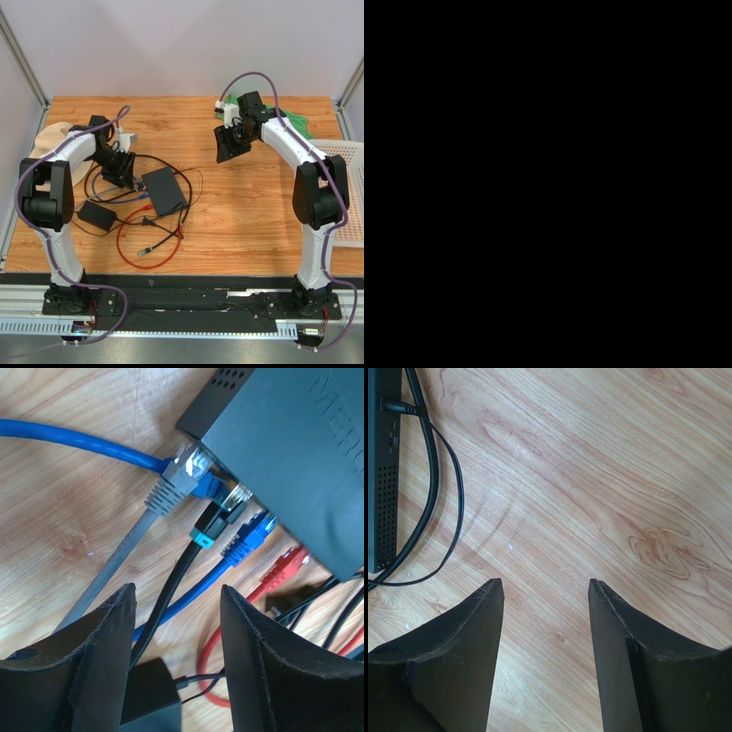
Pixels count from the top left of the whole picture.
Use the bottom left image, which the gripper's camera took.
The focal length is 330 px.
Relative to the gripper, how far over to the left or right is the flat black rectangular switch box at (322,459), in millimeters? About 68 millimeters to the right.
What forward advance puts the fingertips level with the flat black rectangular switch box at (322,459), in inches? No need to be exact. Estimated 2 inches.
